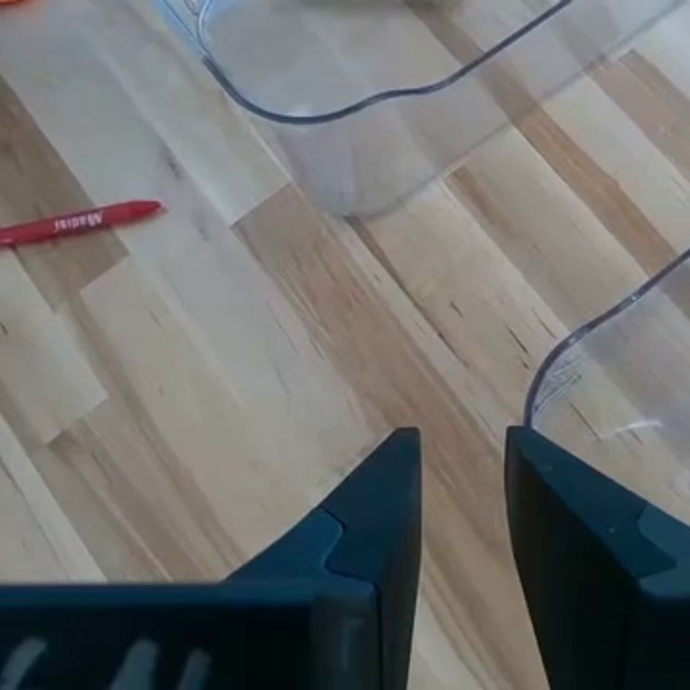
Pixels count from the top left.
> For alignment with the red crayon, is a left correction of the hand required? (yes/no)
yes
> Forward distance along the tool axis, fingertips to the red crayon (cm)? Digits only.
19.7
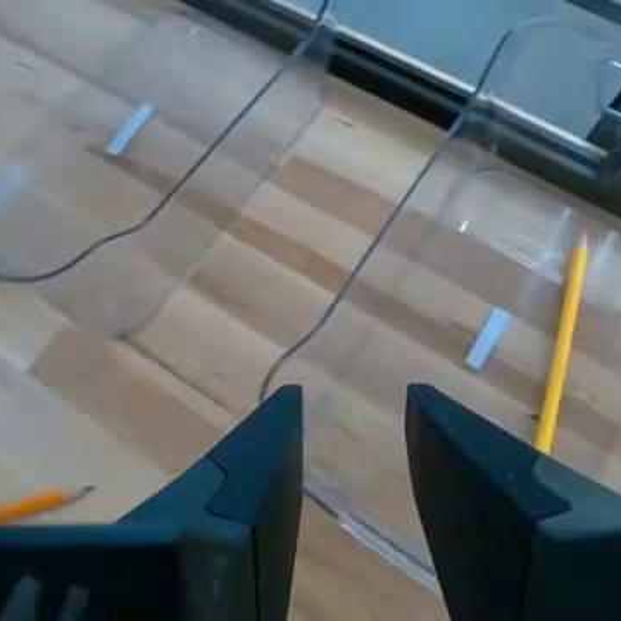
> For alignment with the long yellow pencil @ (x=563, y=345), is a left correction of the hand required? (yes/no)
no
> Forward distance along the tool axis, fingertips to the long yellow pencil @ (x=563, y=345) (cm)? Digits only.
19.8
